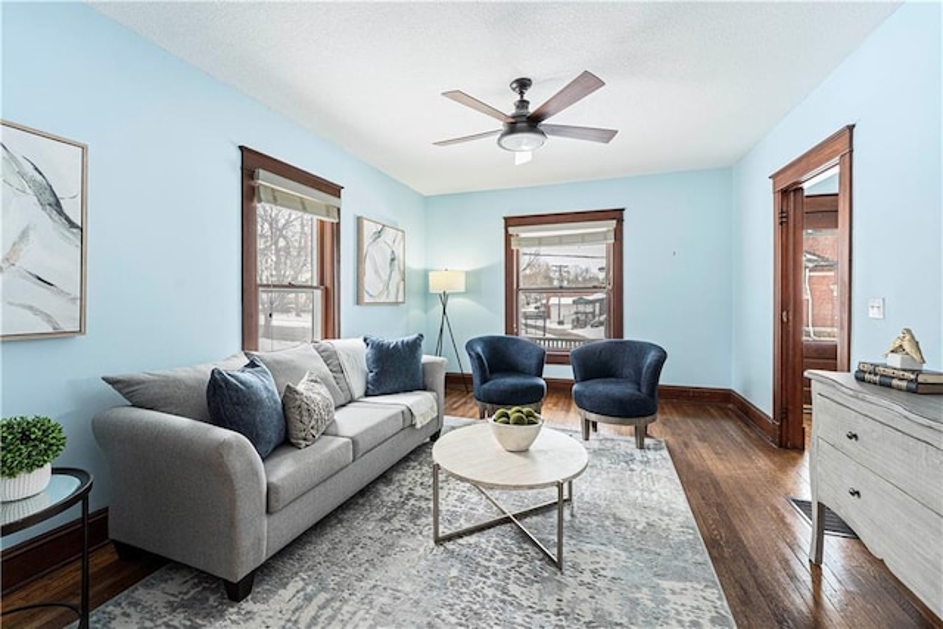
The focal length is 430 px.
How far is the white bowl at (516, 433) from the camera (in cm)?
220.6
